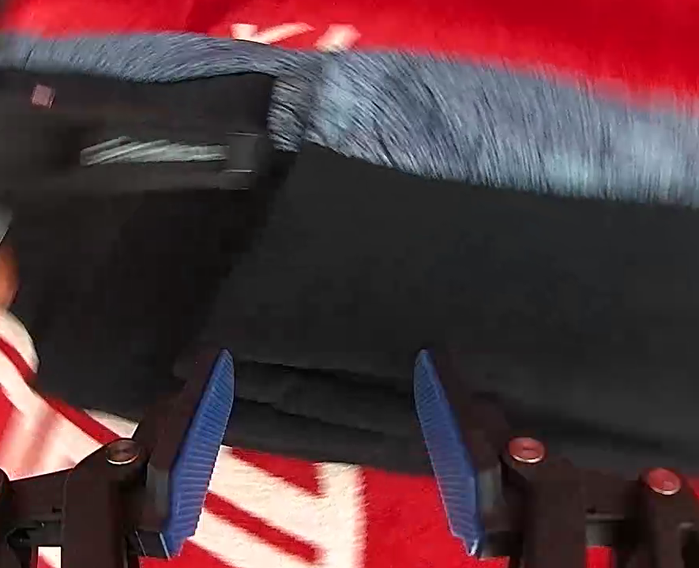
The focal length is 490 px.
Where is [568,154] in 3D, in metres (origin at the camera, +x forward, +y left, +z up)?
(0.202, -0.101, 0.057)

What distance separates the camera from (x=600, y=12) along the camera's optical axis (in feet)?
0.697

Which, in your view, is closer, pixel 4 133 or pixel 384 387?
pixel 4 133

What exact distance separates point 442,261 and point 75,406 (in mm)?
181

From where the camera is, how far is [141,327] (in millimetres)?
202

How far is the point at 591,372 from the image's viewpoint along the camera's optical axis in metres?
0.172

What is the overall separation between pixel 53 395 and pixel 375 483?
0.522 ft

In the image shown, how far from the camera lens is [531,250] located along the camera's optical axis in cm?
18.9

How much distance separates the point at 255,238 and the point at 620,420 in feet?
0.559

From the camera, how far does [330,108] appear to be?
224 mm

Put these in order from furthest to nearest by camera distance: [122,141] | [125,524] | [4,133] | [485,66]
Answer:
[485,66] > [122,141] > [4,133] > [125,524]

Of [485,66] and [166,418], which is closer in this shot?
[166,418]

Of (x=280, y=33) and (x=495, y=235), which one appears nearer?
(x=495, y=235)

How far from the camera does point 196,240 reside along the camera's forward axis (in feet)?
0.694

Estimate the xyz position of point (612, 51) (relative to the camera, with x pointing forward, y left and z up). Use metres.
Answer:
(0.232, -0.156, 0.130)

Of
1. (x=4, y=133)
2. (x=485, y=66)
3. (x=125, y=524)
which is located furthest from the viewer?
(x=485, y=66)

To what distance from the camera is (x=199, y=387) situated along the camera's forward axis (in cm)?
10.0

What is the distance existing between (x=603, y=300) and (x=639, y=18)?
0.525 feet

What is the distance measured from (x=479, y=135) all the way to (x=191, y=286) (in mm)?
145

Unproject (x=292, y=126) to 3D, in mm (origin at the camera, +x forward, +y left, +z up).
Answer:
(226, 27, 75)

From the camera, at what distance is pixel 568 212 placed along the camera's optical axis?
193mm

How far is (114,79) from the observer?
10.19 inches

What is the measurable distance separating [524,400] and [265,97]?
0.187 meters
